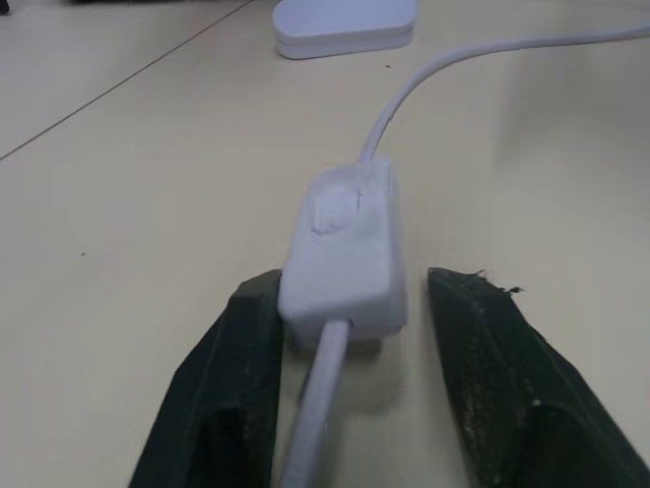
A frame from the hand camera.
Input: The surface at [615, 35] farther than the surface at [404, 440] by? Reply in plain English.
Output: The gap is 0.101 m.
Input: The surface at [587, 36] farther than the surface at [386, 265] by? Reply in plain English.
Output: The gap is 0.098 m.
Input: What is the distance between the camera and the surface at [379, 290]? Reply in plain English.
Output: Around 0.081 m.
